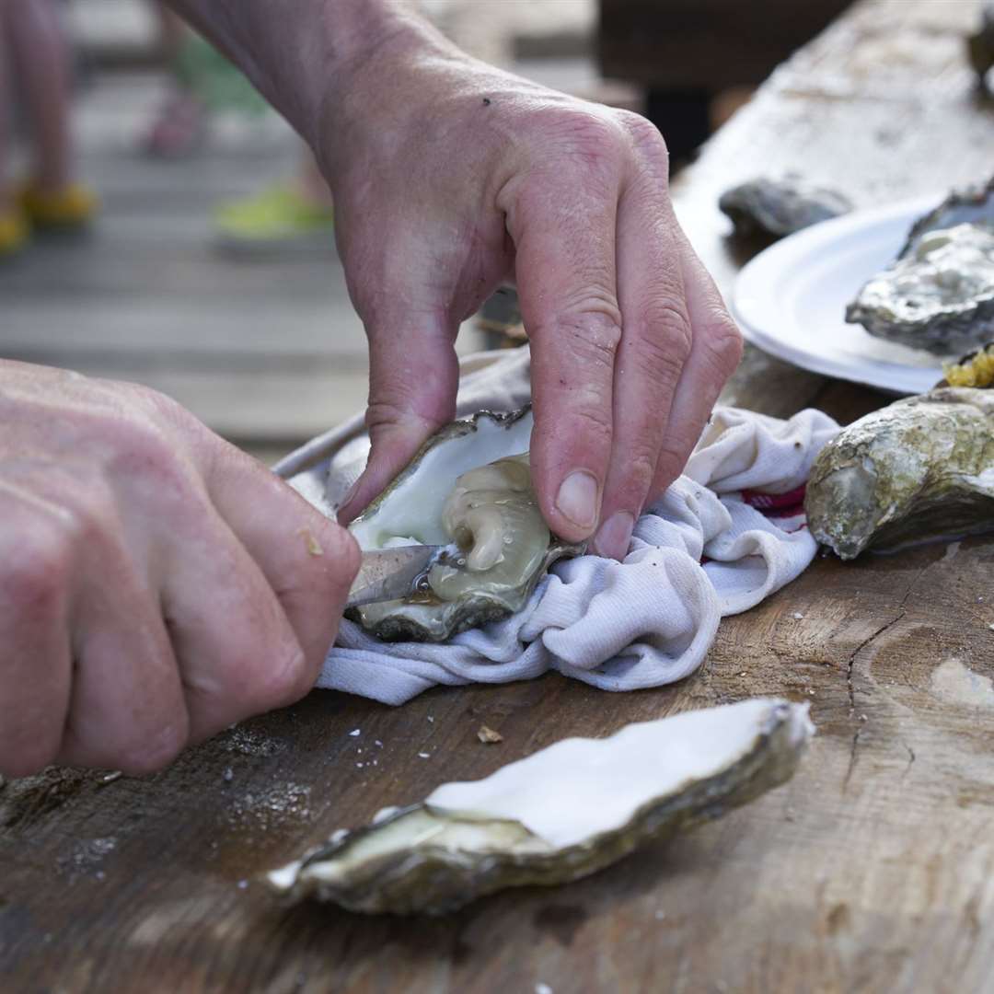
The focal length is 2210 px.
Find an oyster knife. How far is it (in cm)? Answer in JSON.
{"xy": [392, 573], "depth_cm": 55.1}
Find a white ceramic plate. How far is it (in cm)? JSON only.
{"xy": [822, 293], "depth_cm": 76.1}
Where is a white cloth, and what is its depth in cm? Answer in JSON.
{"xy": [635, 593], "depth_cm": 54.0}
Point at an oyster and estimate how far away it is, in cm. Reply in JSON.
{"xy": [558, 810], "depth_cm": 47.1}
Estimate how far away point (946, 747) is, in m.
0.503
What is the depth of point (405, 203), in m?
0.631
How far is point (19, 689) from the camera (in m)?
0.456
